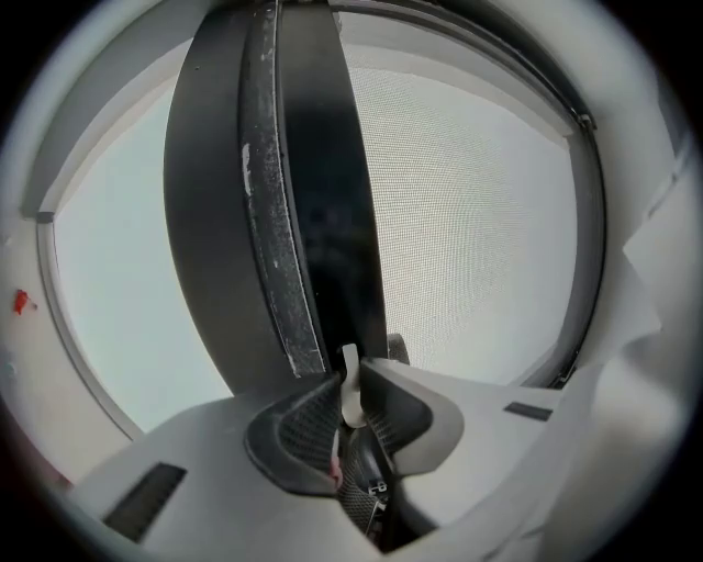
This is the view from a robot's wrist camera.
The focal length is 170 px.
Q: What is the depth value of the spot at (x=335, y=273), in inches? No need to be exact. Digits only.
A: 4
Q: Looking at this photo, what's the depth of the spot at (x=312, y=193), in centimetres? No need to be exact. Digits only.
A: 8
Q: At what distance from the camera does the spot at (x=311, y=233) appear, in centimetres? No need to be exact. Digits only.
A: 8
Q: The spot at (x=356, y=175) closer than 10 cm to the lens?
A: yes
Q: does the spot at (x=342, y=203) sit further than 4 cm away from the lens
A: yes
